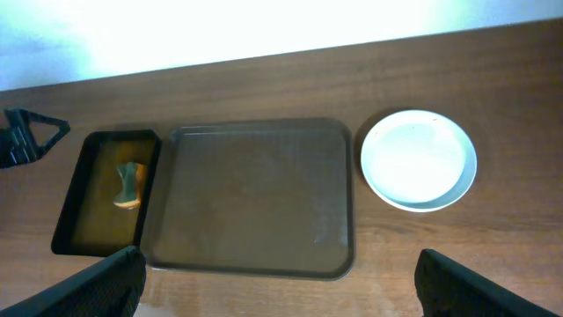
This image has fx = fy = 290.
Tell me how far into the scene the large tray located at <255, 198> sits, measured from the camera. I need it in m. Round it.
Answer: That's 0.56 m.
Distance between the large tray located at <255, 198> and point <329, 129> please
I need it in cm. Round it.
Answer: That's roughly 21 cm.
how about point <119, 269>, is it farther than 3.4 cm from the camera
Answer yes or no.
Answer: yes
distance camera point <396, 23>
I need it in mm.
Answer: Close to 605 mm.
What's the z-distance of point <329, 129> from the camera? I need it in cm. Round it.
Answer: 59 cm, roughly.
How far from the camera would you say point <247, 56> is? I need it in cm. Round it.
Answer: Approximately 71 cm.
